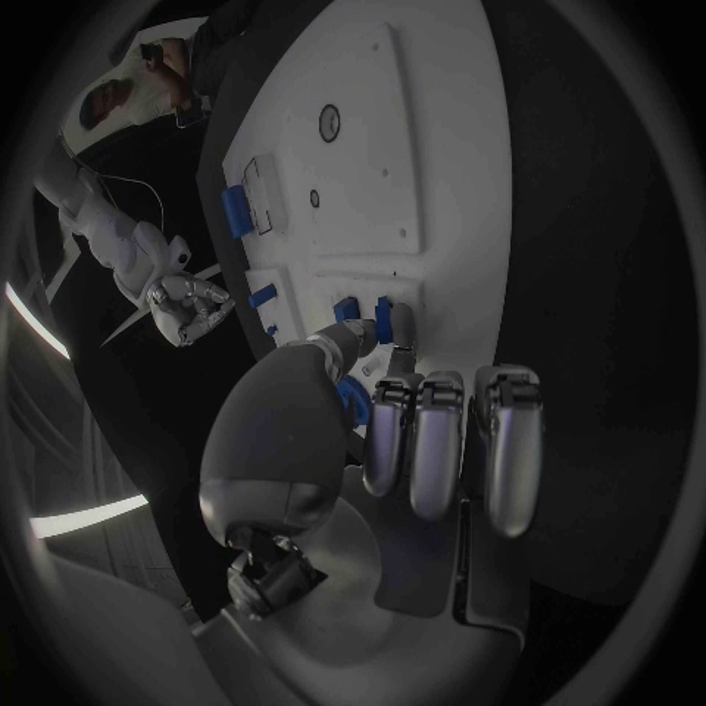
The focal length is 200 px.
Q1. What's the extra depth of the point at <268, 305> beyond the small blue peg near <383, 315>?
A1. 16.5 cm

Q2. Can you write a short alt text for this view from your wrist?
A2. A robotic hand reaches over a white work surface with blue parts, while another robot hand and a person are visible in the background.

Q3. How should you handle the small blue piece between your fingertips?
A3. Keep a gentle but steady pinch on it so it doesn't slip or knock the nearby parts.

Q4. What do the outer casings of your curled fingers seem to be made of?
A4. Smooth, silvery metal

